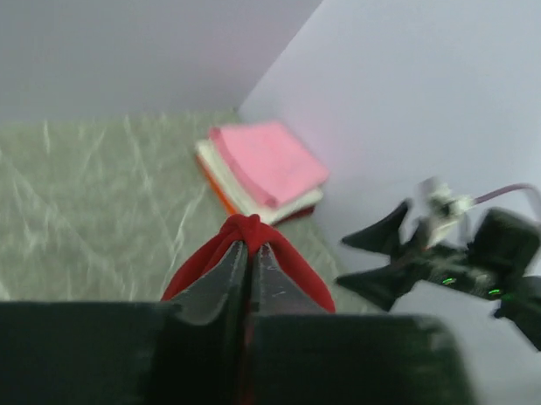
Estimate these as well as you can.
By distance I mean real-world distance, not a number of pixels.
(1) How long would a straight line from point (273, 42) to point (146, 163) be? Tell me briefly.
Solution: The straight-line distance between point (273, 42) and point (146, 163) is 40.6 centimeters.
(2) How long would a straight line from point (137, 192) to point (339, 28) be? Tell me briefly.
Solution: The straight-line distance between point (137, 192) and point (339, 28) is 55.7 centimeters.
(3) How long would a straight line from point (227, 164) to point (408, 175) be? Tell me briefly.
Solution: The straight-line distance between point (227, 164) and point (408, 175) is 39.6 centimeters.
